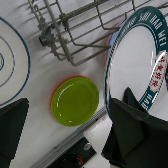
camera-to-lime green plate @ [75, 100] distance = 40.4 centimetres
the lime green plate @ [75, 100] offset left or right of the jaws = 1.3 centimetres to the right
